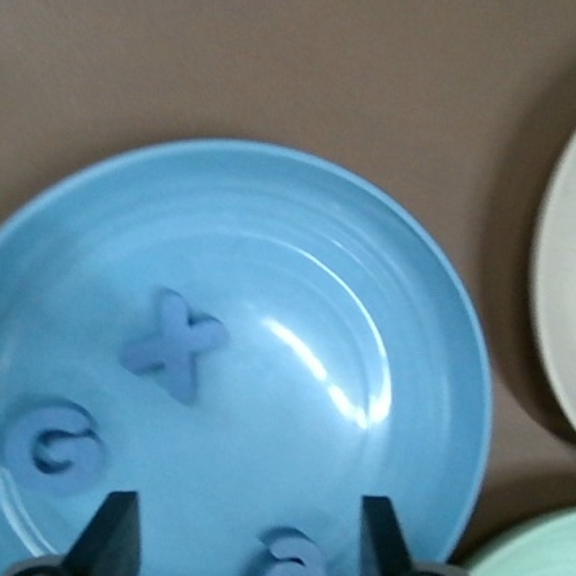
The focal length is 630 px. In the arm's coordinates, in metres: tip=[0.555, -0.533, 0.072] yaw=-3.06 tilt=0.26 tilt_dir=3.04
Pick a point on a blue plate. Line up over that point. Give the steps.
Blue plate: at (213, 326)
Spot straight below the gripper: (212, 451)
Offset right in the image ≈ 0.002 m
Offset up in the image ≈ 0.047 m
Image right, in the arm's axes = (cos(yaw), sin(yaw)) = (cos(-3.06), sin(-3.06)) = (-0.997, -0.082)
Image up, in the arm's axes = (-sin(yaw), cos(yaw)) = (0.082, -0.997)
Move = offset right * image right + offset up * image up = 0.002 * (-0.997, -0.082) + 0.047 * (0.082, -0.997) = (0.002, -0.047) m
Goal = tip + move = (0.555, -0.533) + (0.002, -0.047) = (0.557, -0.580) m
Length of the move = sqrt(0.002^2 + (-0.047)^2) = 0.047 m
Lined up before the move (within 0.02 m)? 0.047 >= 0.02, so no
